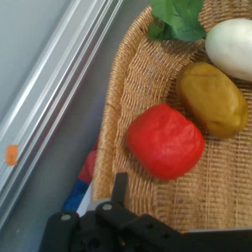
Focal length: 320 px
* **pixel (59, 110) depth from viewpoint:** 530 millimeters
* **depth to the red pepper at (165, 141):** 294 millimeters
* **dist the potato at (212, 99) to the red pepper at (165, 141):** 62 millimeters
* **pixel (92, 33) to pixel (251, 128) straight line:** 323 millimeters
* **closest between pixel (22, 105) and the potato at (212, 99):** The potato at (212, 99)
